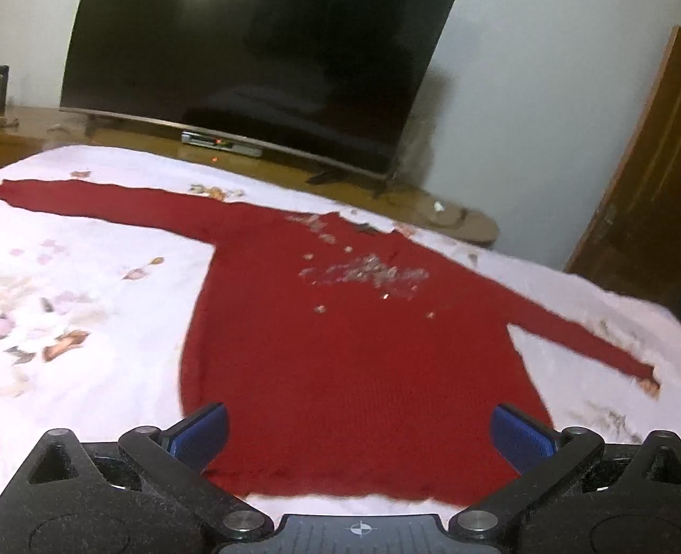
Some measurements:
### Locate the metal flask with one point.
I'd need a view that shows the metal flask, and this one doesn't.

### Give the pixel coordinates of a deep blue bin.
I don't see the deep blue bin anywhere in the frame.

### Where in the image do you see the black television, and how far from the camera (in millimetres)?
(254, 48), 1014 mm

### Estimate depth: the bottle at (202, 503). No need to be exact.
I don't see the bottle anywhere in the frame.

